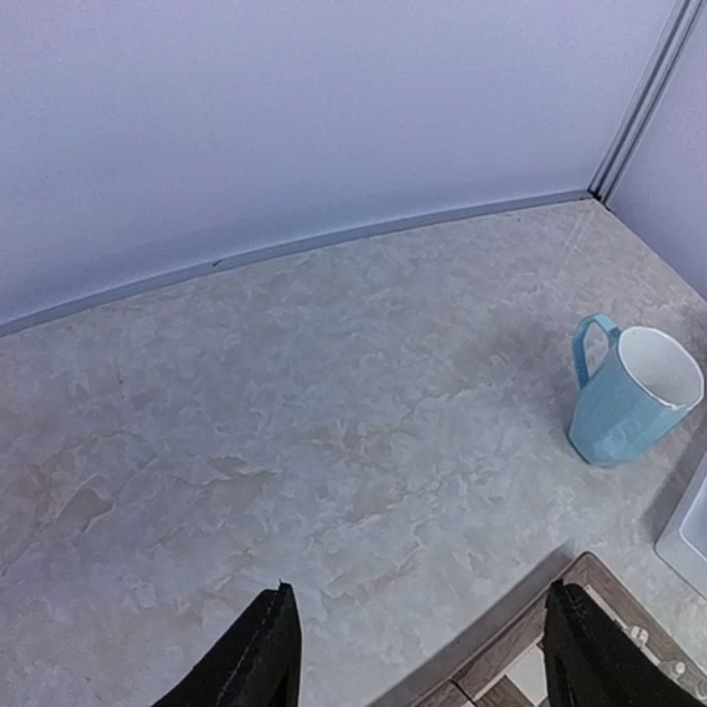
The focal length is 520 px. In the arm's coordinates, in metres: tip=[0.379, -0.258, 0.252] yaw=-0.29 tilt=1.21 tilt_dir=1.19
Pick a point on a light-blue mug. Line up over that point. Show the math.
Light-blue mug: pixel (623, 430)
Going straight down, the gripper lands at: (326, 701)
Offset right in the picture ≈ 0.209 m
Offset up in the picture ≈ 0.187 m
Picture right, in the arm's axes = (cos(yaw), sin(yaw)) = (cos(-0.29), sin(-0.29)) = (0.958, -0.286)
Picture up, in the arm's axes = (-sin(yaw), cos(yaw)) = (0.286, 0.958)
Move = offset right · picture right + offset up · picture up = 0.209 · (0.958, -0.286) + 0.187 · (0.286, 0.958) = (0.254, 0.119) m
Goal = tip + move = (0.379, -0.258) + (0.254, 0.119) = (0.633, -0.139) m
Length of the move = √(0.254² + 0.119²) = 0.280 m
Lined up before moving (within 0.02 m)? 0.280 ≥ 0.02, so no
